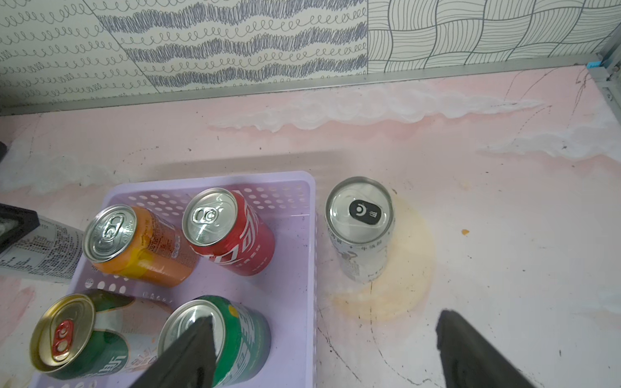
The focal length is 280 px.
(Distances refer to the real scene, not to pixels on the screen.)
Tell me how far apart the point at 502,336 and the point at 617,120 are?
32.7 cm

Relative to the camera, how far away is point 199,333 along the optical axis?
3.63 inches

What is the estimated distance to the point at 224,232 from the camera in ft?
0.874

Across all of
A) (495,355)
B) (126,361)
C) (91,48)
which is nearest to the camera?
(495,355)

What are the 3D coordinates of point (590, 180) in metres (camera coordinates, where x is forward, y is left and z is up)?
(0.332, -0.352, 0.016)

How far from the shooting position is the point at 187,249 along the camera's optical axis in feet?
1.170

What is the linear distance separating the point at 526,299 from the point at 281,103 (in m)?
0.417

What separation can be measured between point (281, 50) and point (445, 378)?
1.544 feet

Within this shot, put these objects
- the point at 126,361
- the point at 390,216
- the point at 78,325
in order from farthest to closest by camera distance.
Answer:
the point at 126,361 → the point at 78,325 → the point at 390,216

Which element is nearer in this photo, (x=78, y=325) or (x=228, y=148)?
(x=78, y=325)

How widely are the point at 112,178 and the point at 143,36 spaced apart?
0.727 feet

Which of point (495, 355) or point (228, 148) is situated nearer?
point (495, 355)

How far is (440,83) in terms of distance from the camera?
434 millimetres

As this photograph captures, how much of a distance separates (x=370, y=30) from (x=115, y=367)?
0.493 meters

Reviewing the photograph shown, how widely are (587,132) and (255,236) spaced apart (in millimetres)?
454

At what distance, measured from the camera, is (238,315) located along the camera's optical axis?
253 millimetres

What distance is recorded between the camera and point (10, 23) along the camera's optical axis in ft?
1.480

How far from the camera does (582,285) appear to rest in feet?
0.963

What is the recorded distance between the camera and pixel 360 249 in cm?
21.1

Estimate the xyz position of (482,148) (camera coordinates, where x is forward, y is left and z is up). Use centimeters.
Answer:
(37.6, -24.1, 6.0)

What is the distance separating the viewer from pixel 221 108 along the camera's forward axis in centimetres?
49.4

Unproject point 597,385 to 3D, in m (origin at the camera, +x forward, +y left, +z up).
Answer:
(0.262, -0.268, -0.166)

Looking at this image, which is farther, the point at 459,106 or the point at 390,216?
the point at 459,106
